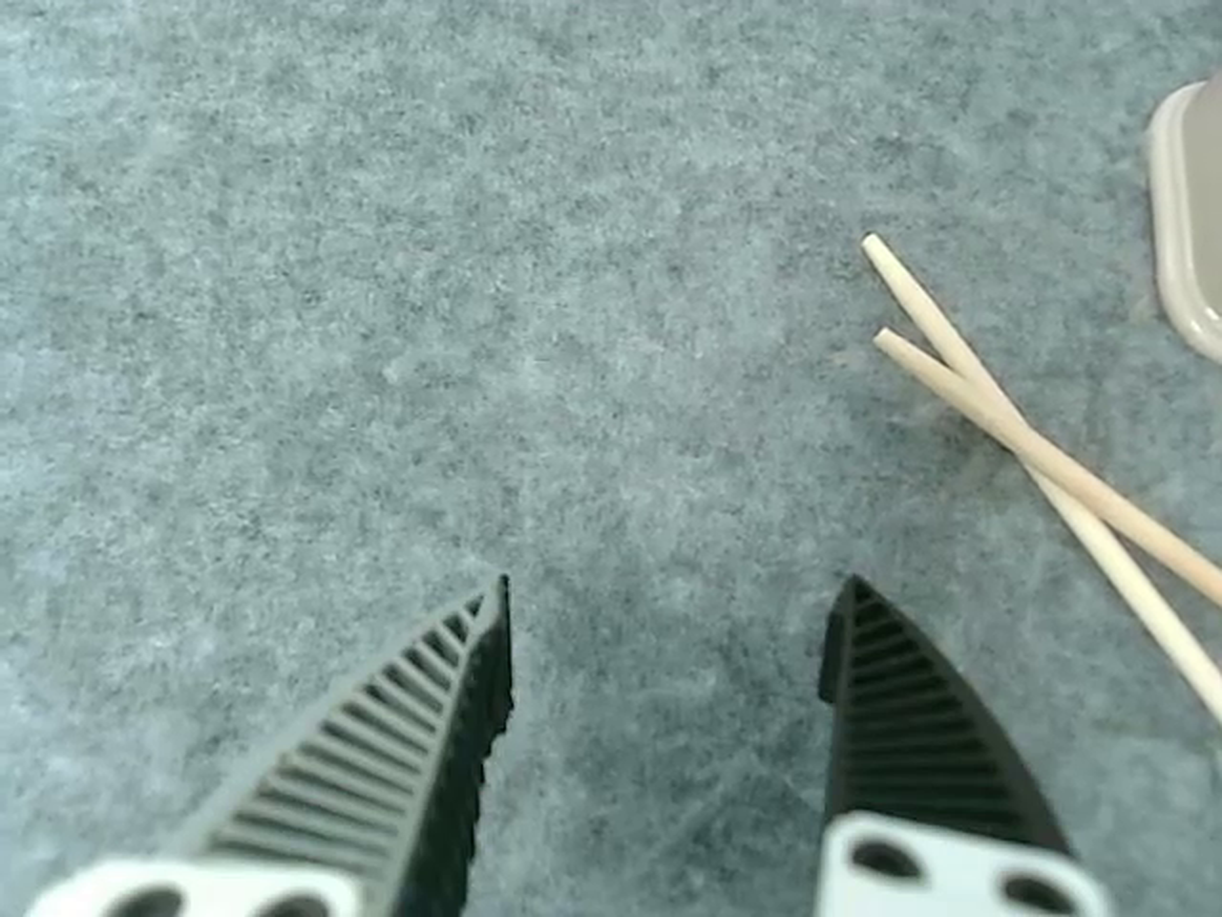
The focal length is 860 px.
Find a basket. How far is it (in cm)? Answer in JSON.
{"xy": [1192, 230], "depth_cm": 16.1}
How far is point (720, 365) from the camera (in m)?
0.161
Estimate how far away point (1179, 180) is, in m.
0.164
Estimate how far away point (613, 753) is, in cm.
14.8
